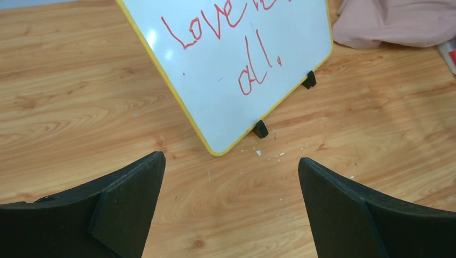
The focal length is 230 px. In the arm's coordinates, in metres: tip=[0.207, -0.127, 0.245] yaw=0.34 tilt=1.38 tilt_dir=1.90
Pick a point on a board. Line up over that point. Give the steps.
Board: pixel (236, 50)
Going straight down, the gripper lands at: (222, 217)
Error right in the image ~ 0.009 m
Error up in the image ~ 0.207 m
Image right, in the arm's axes = (cos(yaw), sin(yaw)) = (cos(0.34), sin(0.34)) = (0.943, 0.333)
Image up, in the arm's axes = (-sin(yaw), cos(yaw)) = (-0.333, 0.943)
Move = error right * image right + error up * image up = 0.009 * (0.943, 0.333) + 0.207 * (-0.333, 0.943) = (-0.060, 0.198) m
New position = tip + move = (0.207, -0.127) + (-0.060, 0.198) = (0.147, 0.071) m
Length of the move = sqrt((-0.060)**2 + 0.198**2) = 0.207 m
Already lined up (within 0.02 m)? 0.207 >= 0.02, so no
